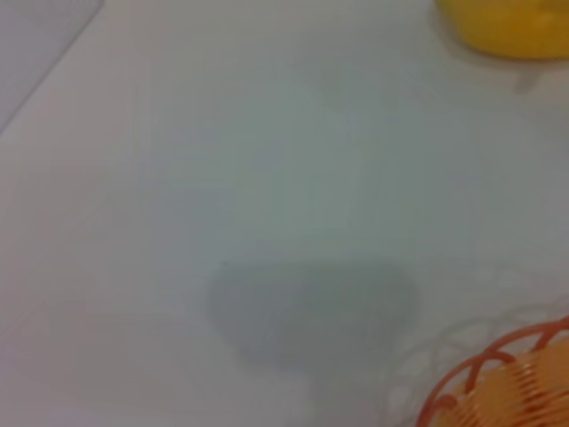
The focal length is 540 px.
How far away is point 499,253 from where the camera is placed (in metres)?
0.288

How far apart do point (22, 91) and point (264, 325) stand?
259 millimetres

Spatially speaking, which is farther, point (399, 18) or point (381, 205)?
point (399, 18)

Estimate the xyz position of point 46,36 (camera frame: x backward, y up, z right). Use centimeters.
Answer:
(-40.4, 13.3, -17.1)

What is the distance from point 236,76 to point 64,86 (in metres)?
0.133

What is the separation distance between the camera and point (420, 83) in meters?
0.364

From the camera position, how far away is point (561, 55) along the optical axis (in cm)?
34.7

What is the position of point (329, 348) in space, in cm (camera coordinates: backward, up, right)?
(-27.3, -6.7, 2.6)

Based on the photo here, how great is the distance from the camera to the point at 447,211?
30.6 centimetres

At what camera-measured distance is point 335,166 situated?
336mm

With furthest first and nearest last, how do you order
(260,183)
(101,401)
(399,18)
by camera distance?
(399,18) → (260,183) → (101,401)

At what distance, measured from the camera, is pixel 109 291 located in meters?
0.311

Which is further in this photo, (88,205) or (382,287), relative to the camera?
(88,205)

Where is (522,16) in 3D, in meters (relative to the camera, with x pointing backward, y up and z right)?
(-0.345, 0.126, 0.154)

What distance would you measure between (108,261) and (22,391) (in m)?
0.082

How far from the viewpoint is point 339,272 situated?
0.968ft

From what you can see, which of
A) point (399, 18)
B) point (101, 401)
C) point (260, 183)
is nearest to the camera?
point (101, 401)

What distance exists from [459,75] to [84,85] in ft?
0.889

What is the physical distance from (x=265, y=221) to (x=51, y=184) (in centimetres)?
15.1

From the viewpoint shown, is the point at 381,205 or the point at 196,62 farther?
the point at 196,62

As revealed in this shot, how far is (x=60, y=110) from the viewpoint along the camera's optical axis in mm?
402

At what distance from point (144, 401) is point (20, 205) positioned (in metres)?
0.165

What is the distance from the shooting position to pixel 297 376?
26.7cm
